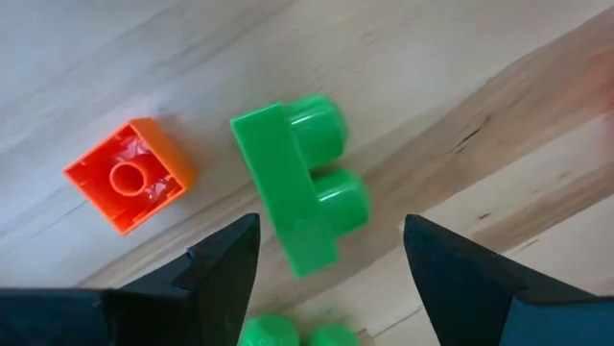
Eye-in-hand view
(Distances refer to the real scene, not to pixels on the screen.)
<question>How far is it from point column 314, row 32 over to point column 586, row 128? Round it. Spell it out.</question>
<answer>Fourteen centimetres.</answer>
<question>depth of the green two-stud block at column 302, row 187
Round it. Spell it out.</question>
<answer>Eleven centimetres.</answer>
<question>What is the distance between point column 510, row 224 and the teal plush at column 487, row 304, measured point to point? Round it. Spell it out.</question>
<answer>No teal plush visible.</answer>
